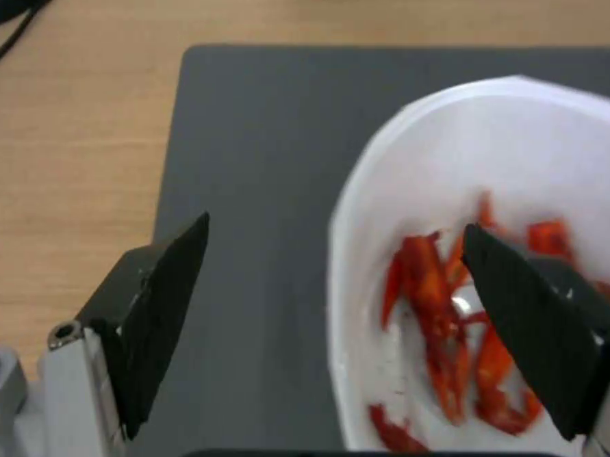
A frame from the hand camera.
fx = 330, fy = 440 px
measured depth of the surface at (370,191): 18.4cm.
farthest of the surface at (554,204) and the surface at (47,11): The surface at (47,11).
the surface at (252,423) distance from viewpoint: 20.9cm.
closer to camera (the surface at (146,217) vs the surface at (371,338)): The surface at (371,338).
the surface at (433,144) observed depth: 20.0cm.
d(the surface at (370,191), the surface at (252,423)): 13.0cm.
